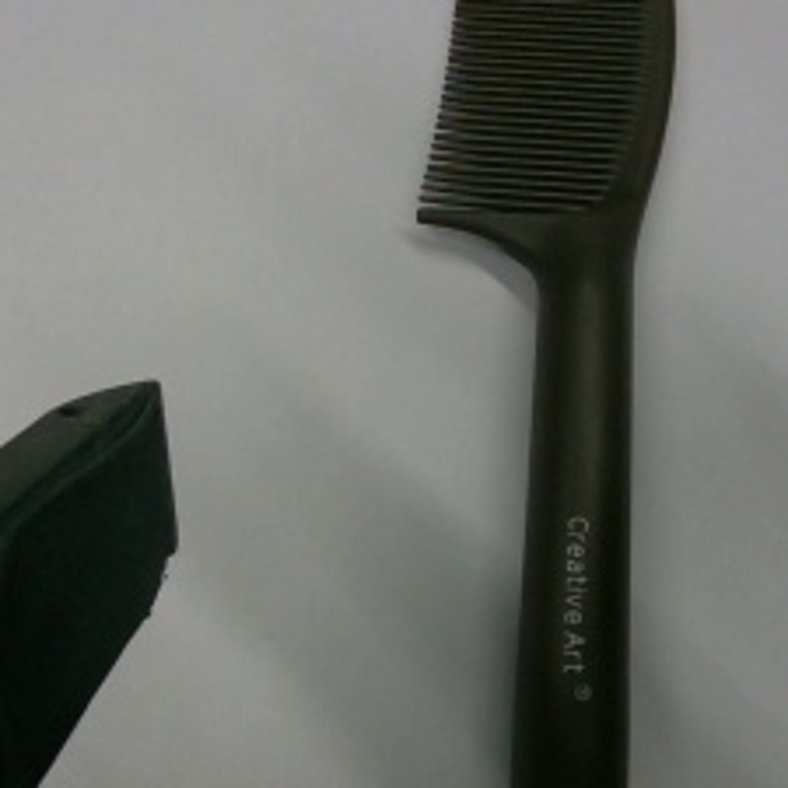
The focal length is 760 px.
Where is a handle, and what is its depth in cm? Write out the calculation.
Position in the image: (576, 562)
Endpoints: (526, 517), (628, 519)
Span in pixels = √((628 − 526)² + (519 − 517)²) = 102 px
Real span ≈ 1.8 cm
Distance from the camera = focal length × real span ÷ span in pixels = 760 × 1.8 ÷ 102 = 13.4 cm
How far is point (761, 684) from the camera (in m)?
0.142
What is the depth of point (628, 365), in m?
0.146
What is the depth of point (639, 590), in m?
0.146
